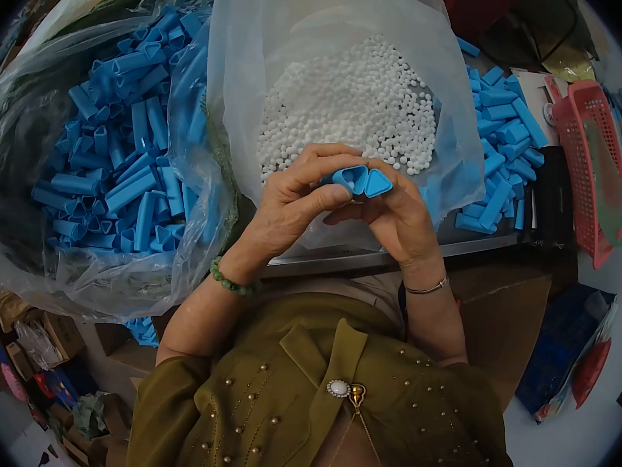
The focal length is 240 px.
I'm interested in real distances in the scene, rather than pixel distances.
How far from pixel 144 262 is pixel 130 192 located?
0.368 ft

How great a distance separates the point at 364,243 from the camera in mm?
358

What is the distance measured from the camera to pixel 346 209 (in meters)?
0.261

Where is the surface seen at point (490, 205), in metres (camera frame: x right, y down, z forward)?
(0.297, -0.049, 0.313)

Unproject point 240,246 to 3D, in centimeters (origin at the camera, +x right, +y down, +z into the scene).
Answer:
(-7.0, 1.3, 23.2)

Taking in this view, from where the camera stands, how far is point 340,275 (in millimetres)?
409

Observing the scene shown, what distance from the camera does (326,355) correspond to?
0.664 feet

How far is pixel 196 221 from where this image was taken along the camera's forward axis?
0.822 feet

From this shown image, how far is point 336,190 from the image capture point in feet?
0.686

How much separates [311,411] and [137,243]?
31.3 cm

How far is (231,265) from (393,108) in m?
0.317

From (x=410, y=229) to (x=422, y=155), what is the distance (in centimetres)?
18.4

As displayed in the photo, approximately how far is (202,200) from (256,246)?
0.283 ft

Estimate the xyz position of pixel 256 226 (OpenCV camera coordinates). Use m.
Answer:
(-0.051, -0.006, 0.223)

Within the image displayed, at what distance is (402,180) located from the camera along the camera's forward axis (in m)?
0.221

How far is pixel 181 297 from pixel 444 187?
1.306 ft

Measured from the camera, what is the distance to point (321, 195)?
213 mm

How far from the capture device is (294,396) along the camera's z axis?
0.534 feet
